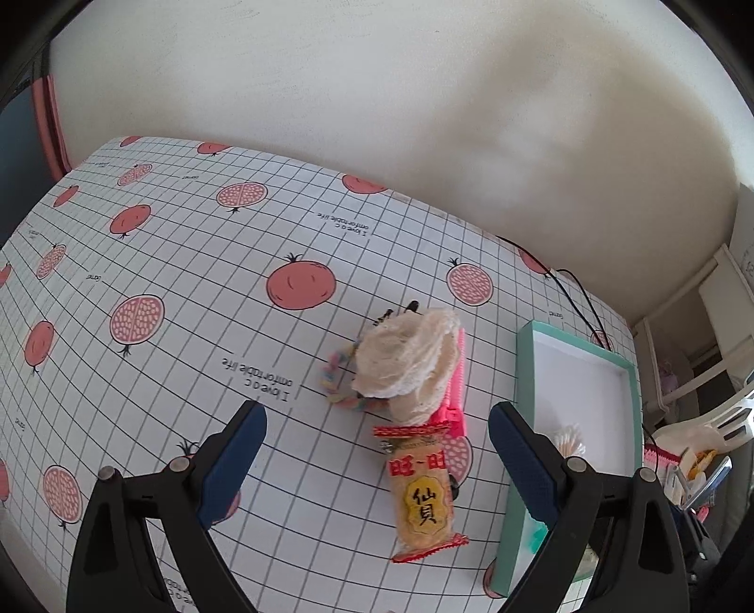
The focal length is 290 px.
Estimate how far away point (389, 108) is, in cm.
35.6
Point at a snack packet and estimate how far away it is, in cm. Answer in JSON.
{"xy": [417, 471], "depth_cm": 17.2}
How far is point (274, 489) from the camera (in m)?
0.19
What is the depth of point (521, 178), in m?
0.38
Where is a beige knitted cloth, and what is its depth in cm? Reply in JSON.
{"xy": [406, 358], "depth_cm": 16.6}
